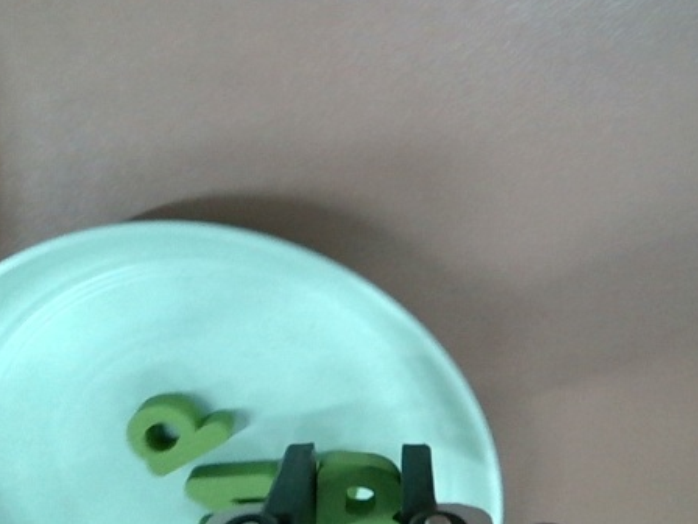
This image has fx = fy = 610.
Input: Who's closer to the camera, the green letter at (359, 518) or the surface at (452, 67)? Return JSON.
Output: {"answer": "green letter at (359, 518)"}
Input: How far do you reckon the green letter at (359, 518) is from the surface at (438, 145), in millimetres? Return JSON.
Output: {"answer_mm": 110}
Input: Which has the larger depth value, the surface at (284, 485) or the surface at (438, 145)? Return JSON.
Output: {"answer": "surface at (438, 145)"}
Input: Please determine how far apart the surface at (284, 485) and the surface at (25, 289) are. In millimetres, please. Return JSON.
Output: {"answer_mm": 107}
Input: depth of the surface at (362, 412)
In millimetres, please. Return JSON.
Output: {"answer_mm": 209}
Input: How far off is the surface at (362, 412) from the surface at (452, 67), in millimetres? Return JSON.
Output: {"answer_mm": 117}
Input: What distance separates the surface at (3, 379) from the surface at (195, 493), in millimetres? Return JSON.
Output: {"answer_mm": 74}
